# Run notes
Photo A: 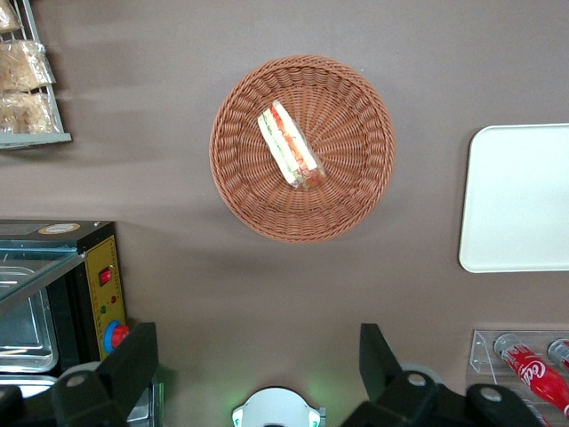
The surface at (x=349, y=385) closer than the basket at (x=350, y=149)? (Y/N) N
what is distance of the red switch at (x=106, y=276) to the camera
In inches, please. 23.8 inches
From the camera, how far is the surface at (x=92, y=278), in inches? 22.2 inches
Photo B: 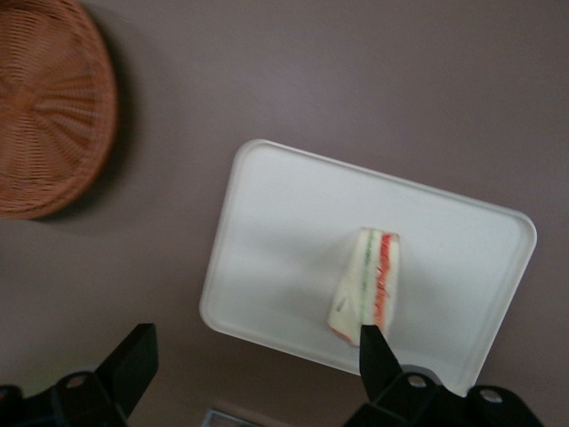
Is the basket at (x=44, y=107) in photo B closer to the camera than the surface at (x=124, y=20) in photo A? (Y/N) Y
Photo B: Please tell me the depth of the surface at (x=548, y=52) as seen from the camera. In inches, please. 14.9 inches
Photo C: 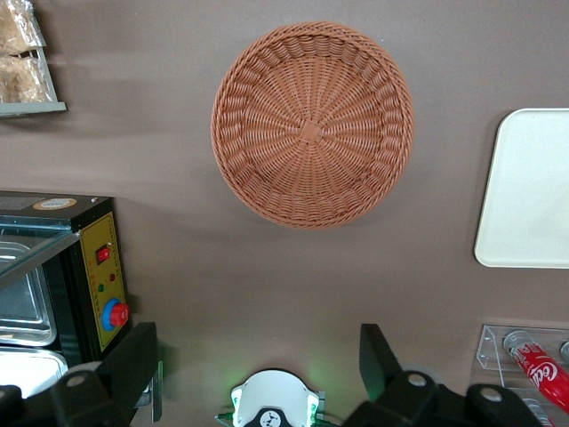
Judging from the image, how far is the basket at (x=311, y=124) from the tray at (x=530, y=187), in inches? 14.6 inches
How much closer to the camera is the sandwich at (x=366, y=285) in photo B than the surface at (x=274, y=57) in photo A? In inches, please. 6.3 inches
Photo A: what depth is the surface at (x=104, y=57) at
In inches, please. 22.3 inches
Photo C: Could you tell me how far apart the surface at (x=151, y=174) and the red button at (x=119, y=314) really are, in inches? 10.2 inches
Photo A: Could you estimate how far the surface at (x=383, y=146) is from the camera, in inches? 21.4 inches
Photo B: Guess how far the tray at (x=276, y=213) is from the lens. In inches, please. 17.3 inches
